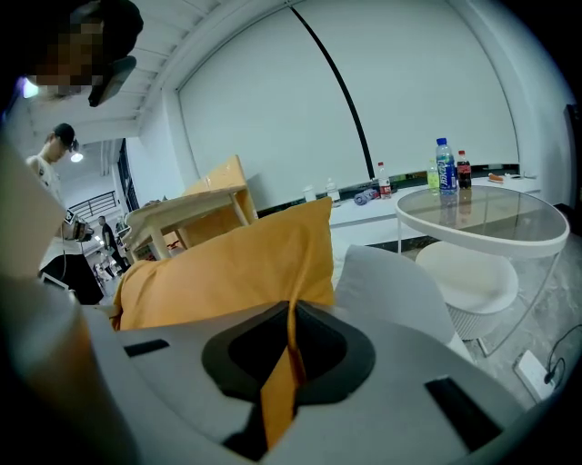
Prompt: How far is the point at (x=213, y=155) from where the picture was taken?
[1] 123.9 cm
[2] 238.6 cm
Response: 1

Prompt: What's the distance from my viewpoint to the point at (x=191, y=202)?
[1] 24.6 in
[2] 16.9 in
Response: 1

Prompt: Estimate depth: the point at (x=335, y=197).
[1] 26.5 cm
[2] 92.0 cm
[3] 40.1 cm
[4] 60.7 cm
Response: 2

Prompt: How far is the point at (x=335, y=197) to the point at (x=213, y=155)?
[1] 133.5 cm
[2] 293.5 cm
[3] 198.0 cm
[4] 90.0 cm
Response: 1

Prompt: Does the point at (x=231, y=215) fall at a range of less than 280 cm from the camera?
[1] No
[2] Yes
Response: 2

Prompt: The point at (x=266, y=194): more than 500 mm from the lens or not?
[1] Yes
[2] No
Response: 1

